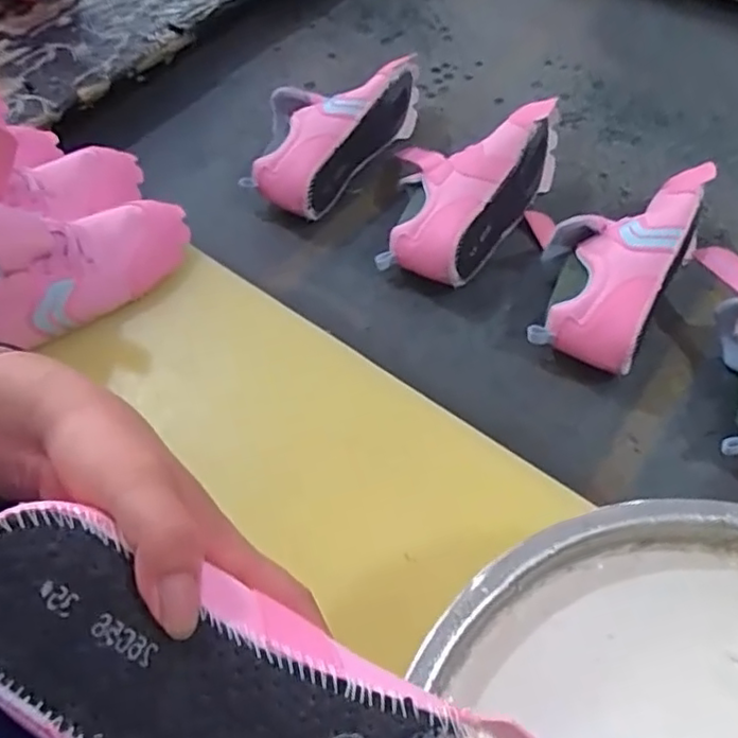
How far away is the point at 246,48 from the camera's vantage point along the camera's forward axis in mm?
864

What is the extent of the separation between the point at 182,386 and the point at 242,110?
0.45 metres

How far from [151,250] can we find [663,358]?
1.523 feet

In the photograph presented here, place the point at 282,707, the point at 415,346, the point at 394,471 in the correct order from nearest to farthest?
the point at 282,707
the point at 394,471
the point at 415,346

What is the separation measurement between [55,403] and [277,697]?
0.486 feet

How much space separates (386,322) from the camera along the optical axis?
24.81 inches

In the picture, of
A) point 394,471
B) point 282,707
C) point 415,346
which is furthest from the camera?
point 415,346

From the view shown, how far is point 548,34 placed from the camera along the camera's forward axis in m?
0.86

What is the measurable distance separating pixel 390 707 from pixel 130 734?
85 millimetres

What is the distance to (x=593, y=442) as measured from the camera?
54.9 centimetres

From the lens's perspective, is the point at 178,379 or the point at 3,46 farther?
the point at 3,46

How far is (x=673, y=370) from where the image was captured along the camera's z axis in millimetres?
588

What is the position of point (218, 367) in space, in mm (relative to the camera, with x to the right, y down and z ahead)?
(-124, -1, 550)

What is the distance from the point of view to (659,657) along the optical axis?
1.149 feet

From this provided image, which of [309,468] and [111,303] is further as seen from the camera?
[111,303]

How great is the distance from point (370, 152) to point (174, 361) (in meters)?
0.33

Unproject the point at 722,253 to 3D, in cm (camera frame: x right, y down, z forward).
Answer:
(30.8, -10.0, 58.0)

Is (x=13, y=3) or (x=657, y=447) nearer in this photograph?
(x=657, y=447)

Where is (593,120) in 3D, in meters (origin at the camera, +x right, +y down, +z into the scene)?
(0.264, -0.293, 0.785)

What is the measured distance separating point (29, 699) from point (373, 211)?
22.96 inches

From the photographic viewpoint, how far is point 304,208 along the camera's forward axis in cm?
66.8

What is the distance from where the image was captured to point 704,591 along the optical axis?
368 millimetres

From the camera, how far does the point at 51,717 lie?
212mm
